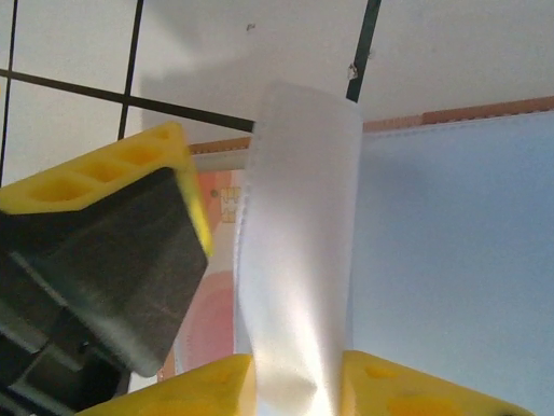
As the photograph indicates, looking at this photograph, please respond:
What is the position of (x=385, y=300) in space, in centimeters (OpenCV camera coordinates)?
(2.8, 2.4, 10.9)

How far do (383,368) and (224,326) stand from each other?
80 mm

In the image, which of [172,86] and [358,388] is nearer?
[358,388]

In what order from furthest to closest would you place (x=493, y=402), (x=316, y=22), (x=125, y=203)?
1. (x=316, y=22)
2. (x=125, y=203)
3. (x=493, y=402)

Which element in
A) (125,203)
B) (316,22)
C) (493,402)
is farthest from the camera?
(316,22)

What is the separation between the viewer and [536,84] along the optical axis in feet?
0.314

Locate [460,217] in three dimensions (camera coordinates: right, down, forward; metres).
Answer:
(0.043, 0.002, 0.098)

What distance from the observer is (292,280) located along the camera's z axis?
98mm

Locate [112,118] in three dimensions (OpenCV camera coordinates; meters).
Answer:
(-0.069, -0.038, 0.182)

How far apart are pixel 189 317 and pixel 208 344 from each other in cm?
1.3

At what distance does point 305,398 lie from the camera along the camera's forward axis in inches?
3.77

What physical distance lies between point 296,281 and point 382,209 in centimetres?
3.0

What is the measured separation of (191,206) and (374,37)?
68 millimetres

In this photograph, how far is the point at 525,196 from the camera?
91mm

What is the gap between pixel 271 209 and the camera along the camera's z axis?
0.327ft

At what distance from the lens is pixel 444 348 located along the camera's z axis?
100 mm

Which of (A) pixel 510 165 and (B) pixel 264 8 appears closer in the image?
(A) pixel 510 165

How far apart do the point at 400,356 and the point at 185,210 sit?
6.5 centimetres

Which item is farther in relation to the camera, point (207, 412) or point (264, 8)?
point (264, 8)

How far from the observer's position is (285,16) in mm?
133

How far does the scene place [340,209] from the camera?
10.1cm

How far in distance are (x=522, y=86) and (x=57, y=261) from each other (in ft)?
0.344

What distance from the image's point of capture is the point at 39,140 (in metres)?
0.215
